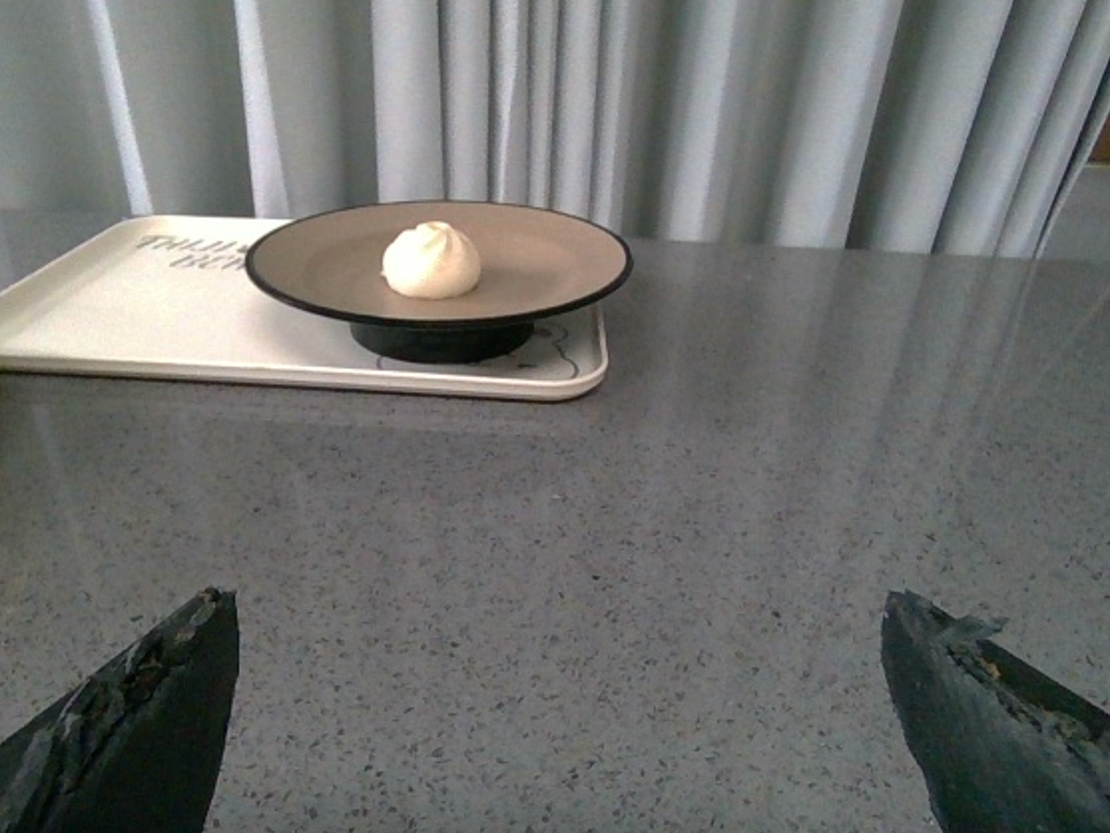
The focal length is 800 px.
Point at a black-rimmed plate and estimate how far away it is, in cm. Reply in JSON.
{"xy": [539, 256], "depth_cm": 51.7}
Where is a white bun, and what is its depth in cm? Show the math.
Location: (433, 260)
Endpoints: (383, 261), (479, 261)
Span in the image = 479 - 383 = 96 px
Real span ≈ 5.7 cm
Depth = focal length * real span / span in the image = 800 * 5.7 / 96 = 47.5 cm
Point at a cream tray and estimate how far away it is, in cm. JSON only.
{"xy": [102, 297], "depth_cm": 54.1}
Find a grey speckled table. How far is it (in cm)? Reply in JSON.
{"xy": [638, 527], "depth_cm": 32.6}
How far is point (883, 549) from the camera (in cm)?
31.7
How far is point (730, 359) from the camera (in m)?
0.47
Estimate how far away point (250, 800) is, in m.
0.21
